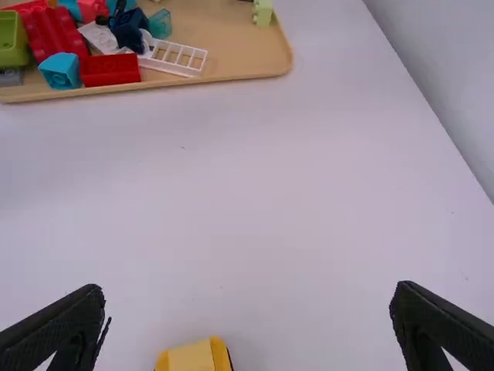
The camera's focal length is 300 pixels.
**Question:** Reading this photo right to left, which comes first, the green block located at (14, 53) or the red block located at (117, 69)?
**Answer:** the red block

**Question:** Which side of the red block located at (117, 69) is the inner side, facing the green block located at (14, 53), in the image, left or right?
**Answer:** left

